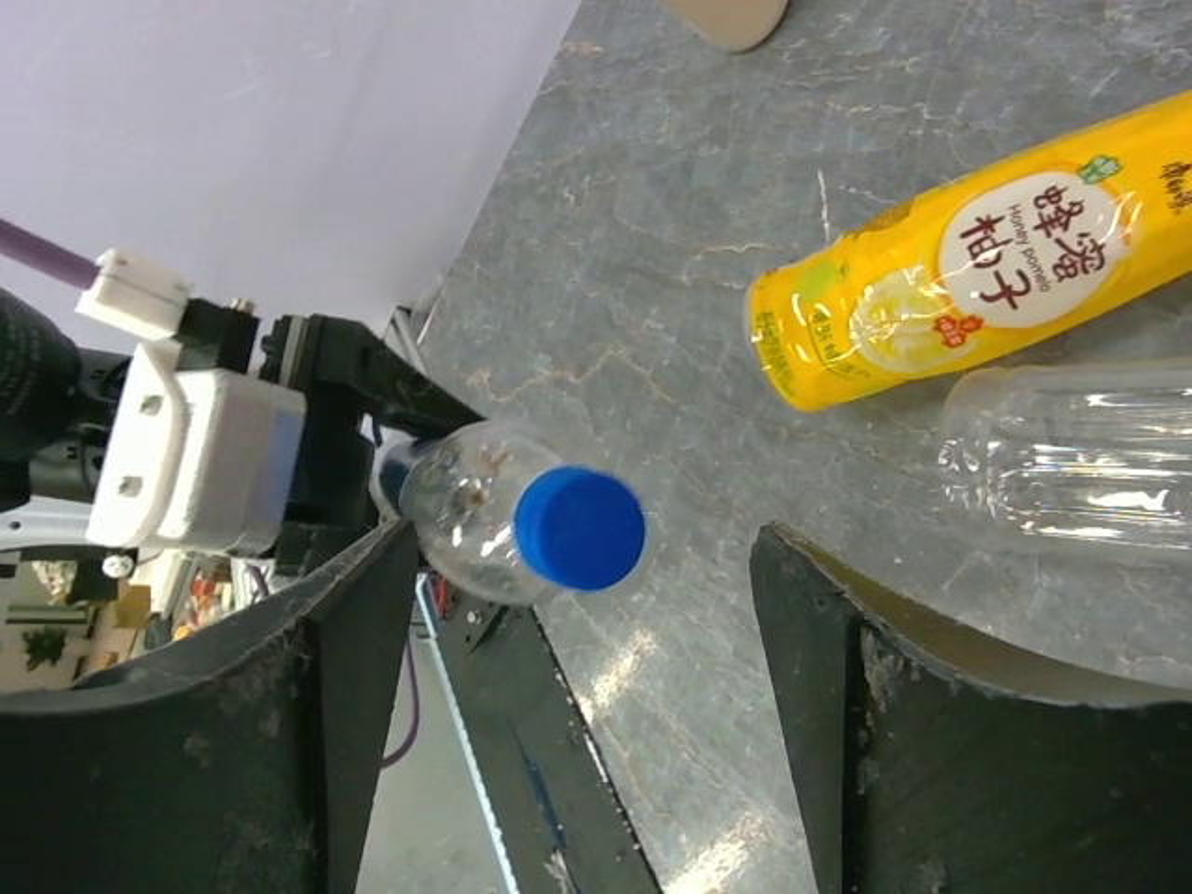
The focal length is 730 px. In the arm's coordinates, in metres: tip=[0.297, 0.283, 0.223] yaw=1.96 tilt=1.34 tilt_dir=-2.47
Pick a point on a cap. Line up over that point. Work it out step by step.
Cap: at (578, 516)
Spot straight below the gripper: (1005, 602)
Gap right in the image ≈ -0.019 m
Gap up in the image ≈ 0.010 m
Image right, in the arm's axes = (cos(yaw), sin(yaw)) = (cos(1.96), sin(1.96)) = (-0.379, 0.925)
Image up, in the arm's axes = (-sin(yaw), cos(yaw)) = (-0.925, -0.379)
Move = gap right · image right + gap up · image up = -0.019 · (-0.379, 0.925) + 0.010 · (-0.925, -0.379) = (-0.002, -0.021) m
Goal = tip + move = (0.297, 0.283) + (-0.002, -0.021) = (0.295, 0.262) m
Distance to move = √((-0.002)² + (-0.021)²) = 0.021 m
Lined up to begin with (within 0.02 m)? 0.021 ≥ 0.02, so no
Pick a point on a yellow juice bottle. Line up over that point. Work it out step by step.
Yellow juice bottle: at (1015, 252)
Spot straight below the gripper: (1005, 602)
Gap right in the image ≈ 0.047 m
Gap up in the image ≈ 0.108 m
Image right, in the arm's axes = (cos(yaw), sin(yaw)) = (cos(1.96), sin(1.96)) = (-0.379, 0.925)
Image up, in the arm's axes = (-sin(yaw), cos(yaw)) = (-0.925, -0.379)
Move = gap right · image right + gap up · image up = 0.047 · (-0.379, 0.925) + 0.108 · (-0.925, -0.379) = (-0.118, 0.003) m
Goal = tip + move = (0.297, 0.283) + (-0.118, 0.003) = (0.179, 0.286) m
Distance to move = √((-0.118)² + 0.003²) = 0.118 m
Lined up to begin with (within 0.02 m)? 0.118 ≥ 0.02, so no
